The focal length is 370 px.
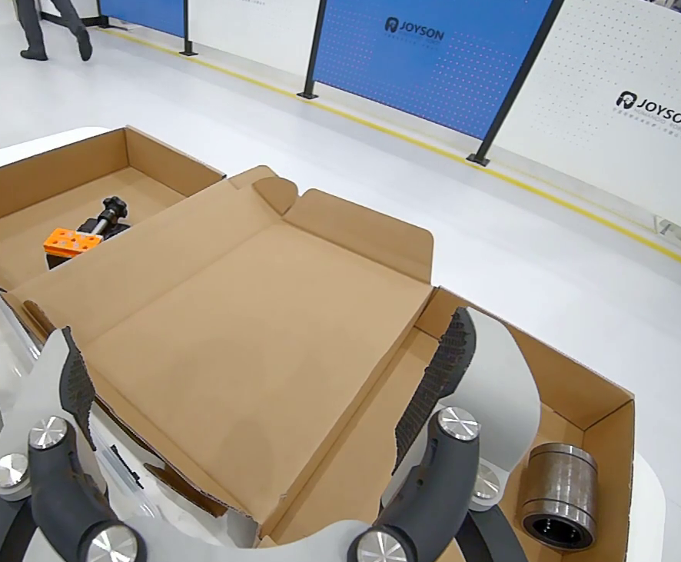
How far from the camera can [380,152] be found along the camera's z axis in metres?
2.515

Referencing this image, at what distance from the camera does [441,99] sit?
267.0cm

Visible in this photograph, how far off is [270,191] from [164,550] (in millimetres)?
462

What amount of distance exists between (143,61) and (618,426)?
3.841 m

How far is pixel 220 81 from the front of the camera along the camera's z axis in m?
2.921

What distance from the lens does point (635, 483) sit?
38.1 cm

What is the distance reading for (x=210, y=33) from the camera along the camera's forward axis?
3138 mm

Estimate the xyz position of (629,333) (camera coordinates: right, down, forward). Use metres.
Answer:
(1.211, 0.230, 1.772)

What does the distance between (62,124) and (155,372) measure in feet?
8.274

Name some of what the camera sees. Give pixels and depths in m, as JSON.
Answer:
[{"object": "metal roller", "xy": [556, 497], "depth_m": 0.305}]

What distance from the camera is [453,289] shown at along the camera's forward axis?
1689 mm

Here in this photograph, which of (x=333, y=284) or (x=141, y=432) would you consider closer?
(x=141, y=432)

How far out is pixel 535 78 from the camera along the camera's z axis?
2428 millimetres

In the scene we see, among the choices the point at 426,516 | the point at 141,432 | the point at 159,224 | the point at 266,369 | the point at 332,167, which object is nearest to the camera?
the point at 426,516

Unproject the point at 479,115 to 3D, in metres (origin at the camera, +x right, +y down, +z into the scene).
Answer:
(0.856, -1.040, 2.634)

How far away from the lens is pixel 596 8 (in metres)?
2.176

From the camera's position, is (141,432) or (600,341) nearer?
(141,432)

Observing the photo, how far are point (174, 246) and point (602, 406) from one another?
0.468 meters
